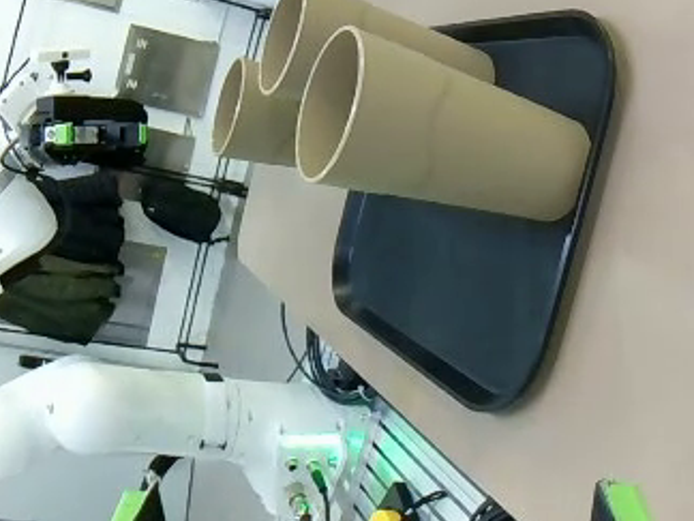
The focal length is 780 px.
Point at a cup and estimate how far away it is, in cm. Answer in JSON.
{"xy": [395, 123], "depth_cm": 37.7}
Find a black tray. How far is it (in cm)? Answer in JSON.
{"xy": [453, 286], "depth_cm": 56.1}
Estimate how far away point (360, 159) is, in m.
0.39
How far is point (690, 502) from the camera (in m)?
0.33
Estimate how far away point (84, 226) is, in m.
3.87
